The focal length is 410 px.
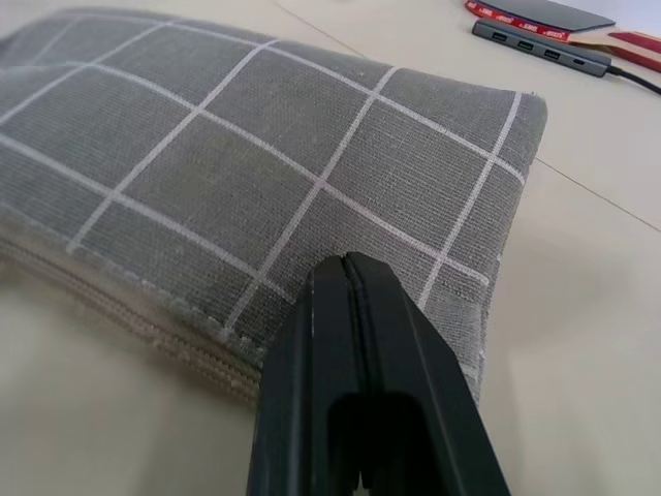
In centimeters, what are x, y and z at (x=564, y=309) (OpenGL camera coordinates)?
(7.5, -1.9, -12.7)

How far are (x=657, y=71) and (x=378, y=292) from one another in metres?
0.465

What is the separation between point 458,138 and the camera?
0.126 m

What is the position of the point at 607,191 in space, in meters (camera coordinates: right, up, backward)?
(0.139, 0.027, -0.198)

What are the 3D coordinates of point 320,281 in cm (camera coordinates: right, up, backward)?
(-0.1, -0.6, -7.6)

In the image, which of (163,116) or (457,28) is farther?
(457,28)

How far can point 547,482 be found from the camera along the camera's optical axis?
0.092m

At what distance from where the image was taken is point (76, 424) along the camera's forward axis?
8.6cm

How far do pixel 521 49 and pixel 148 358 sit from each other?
16.60 inches

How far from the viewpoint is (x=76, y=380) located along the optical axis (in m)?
0.092

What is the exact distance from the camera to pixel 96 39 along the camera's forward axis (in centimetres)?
13.2

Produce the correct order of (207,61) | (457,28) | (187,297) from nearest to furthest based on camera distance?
(187,297), (207,61), (457,28)

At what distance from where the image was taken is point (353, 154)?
4.55 inches

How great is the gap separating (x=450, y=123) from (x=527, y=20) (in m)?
0.402

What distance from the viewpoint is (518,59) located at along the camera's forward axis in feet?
1.182

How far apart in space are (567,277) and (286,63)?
4.66 inches

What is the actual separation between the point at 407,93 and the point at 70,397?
12.5 centimetres

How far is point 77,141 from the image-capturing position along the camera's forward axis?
0.333 feet

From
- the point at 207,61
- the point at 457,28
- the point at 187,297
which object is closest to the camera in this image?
the point at 187,297

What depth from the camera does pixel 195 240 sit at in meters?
0.093

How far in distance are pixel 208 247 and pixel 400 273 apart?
0.047 m

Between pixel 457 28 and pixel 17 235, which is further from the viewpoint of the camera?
pixel 457 28
